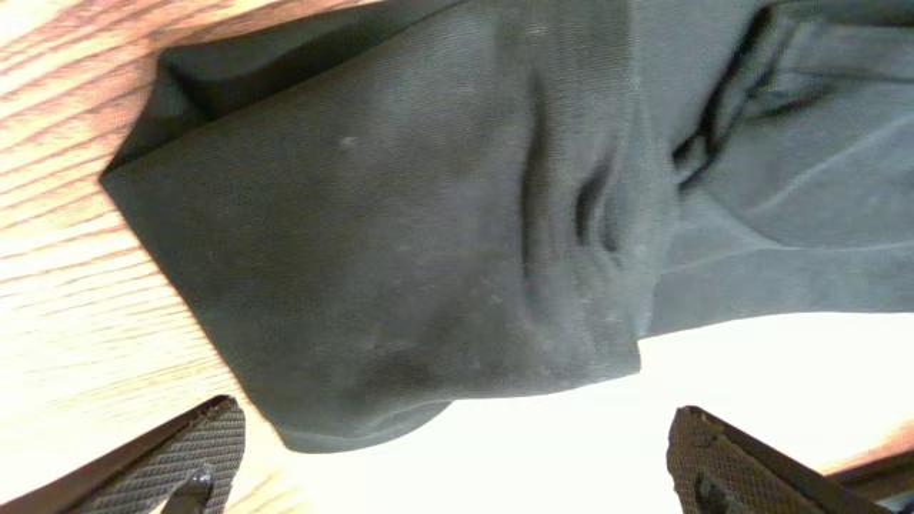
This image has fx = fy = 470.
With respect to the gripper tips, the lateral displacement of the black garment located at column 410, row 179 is 0.7 inches to the left.
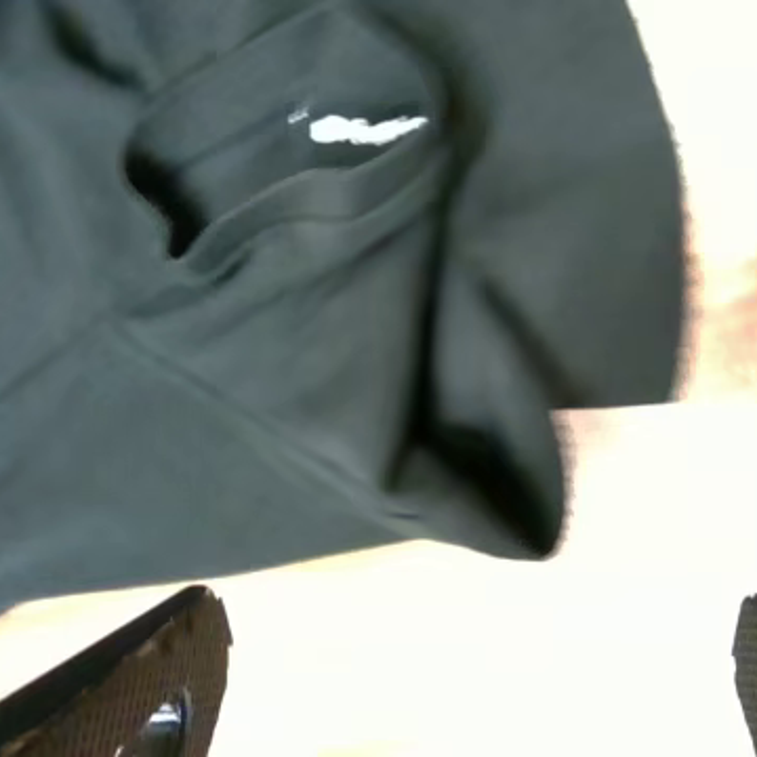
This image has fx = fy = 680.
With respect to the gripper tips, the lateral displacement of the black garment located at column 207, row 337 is 3.8 inches to the left.
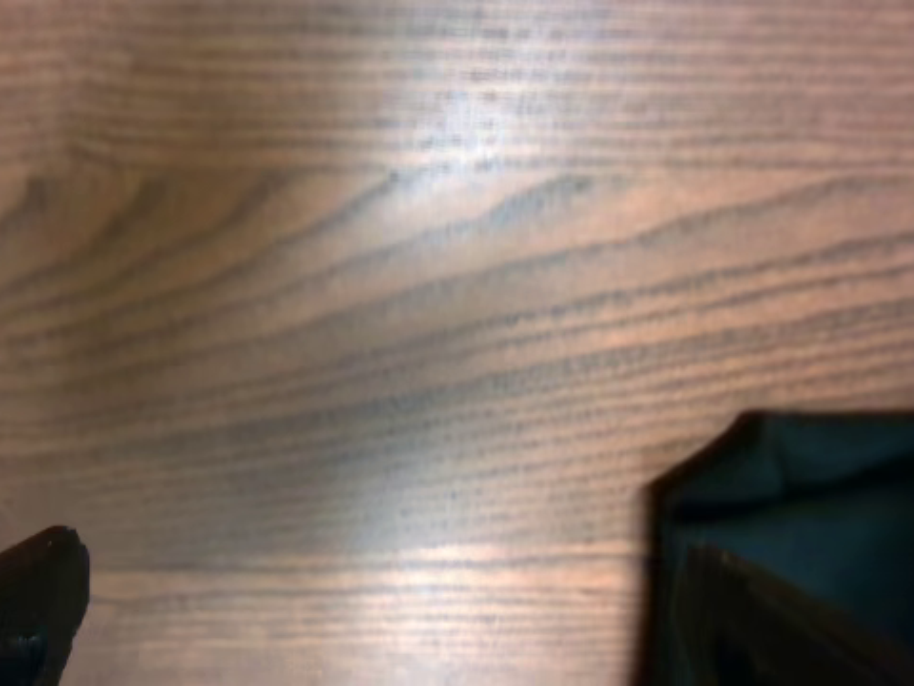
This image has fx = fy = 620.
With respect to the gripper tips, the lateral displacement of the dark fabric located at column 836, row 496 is 6.0 inches to the right.
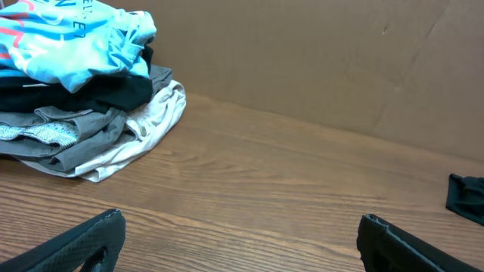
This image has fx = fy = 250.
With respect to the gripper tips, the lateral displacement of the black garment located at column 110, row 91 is 6.9 inches to the left.
